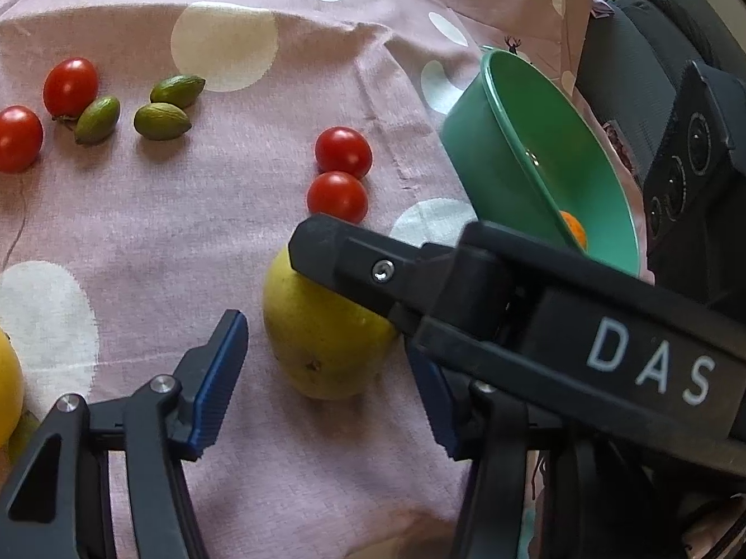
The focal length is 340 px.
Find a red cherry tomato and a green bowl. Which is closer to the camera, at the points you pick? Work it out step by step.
Red cherry tomato: at (341, 149), depth: about 17.1 cm
Green bowl: at (527, 159), depth: about 14.6 cm
Comparison: 14.6 < 17.1
Answer: green bowl
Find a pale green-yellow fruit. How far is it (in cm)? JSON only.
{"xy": [328, 343], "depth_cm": 10.0}
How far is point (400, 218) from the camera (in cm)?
17.7
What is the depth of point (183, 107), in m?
0.162
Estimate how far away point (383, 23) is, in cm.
29.2
